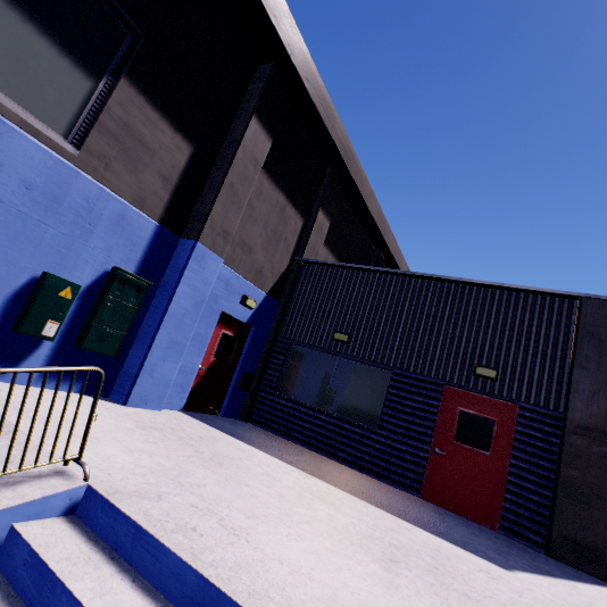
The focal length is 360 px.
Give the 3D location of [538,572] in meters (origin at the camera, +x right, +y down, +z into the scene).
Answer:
(3.44, 3.93, 5.58)

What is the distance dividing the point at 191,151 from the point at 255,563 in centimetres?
743

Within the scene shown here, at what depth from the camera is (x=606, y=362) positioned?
7235mm

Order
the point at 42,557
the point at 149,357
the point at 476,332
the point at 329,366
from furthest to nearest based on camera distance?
the point at 329,366 > the point at 476,332 > the point at 149,357 > the point at 42,557

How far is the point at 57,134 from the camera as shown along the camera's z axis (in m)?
5.61

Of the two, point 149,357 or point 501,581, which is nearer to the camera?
point 501,581

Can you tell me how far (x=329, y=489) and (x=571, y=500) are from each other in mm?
4498

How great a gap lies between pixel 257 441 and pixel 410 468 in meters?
3.45

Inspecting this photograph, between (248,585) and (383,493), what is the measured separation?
5319 millimetres

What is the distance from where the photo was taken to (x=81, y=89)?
5.79 meters

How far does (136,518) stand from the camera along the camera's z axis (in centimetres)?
298

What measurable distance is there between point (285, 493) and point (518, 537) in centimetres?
511

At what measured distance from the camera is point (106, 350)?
669 centimetres

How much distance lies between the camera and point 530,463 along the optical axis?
7.41 m

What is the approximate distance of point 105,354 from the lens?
6.71 meters

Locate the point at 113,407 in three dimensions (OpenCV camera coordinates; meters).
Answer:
(-3.37, 1.83, 6.49)

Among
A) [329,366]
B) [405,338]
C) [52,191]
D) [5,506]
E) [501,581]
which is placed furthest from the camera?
[329,366]

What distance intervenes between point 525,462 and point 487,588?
402 centimetres

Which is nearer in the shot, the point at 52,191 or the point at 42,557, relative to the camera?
the point at 42,557

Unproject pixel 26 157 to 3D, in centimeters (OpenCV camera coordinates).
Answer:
(-412, -218, 525)

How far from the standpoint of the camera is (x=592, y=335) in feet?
24.5

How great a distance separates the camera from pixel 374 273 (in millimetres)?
10278

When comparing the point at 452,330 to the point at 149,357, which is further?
the point at 452,330
